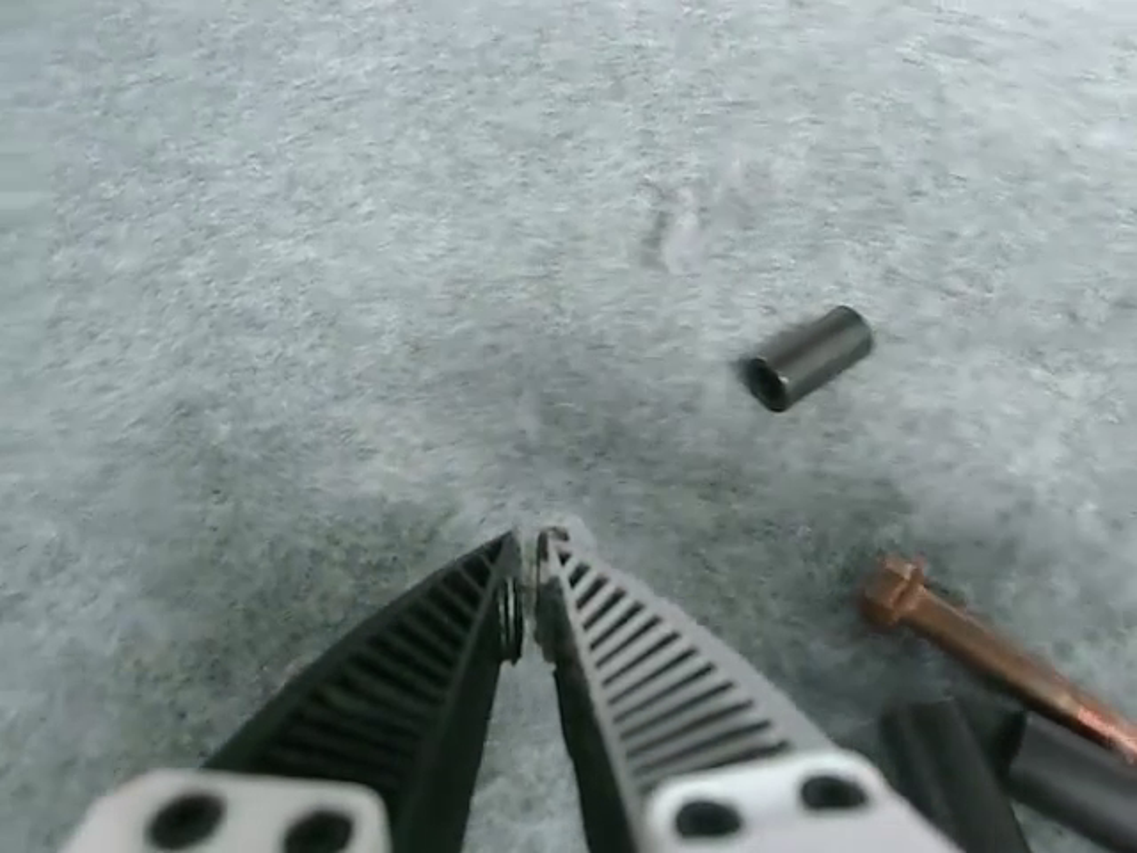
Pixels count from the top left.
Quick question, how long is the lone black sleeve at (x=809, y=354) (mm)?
Approximately 38 mm.
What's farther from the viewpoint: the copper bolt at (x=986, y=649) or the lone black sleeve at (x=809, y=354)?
It would be the lone black sleeve.
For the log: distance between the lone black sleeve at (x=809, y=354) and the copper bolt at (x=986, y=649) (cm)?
My estimate is 8.9 cm.
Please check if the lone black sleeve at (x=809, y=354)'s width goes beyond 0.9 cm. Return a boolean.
true
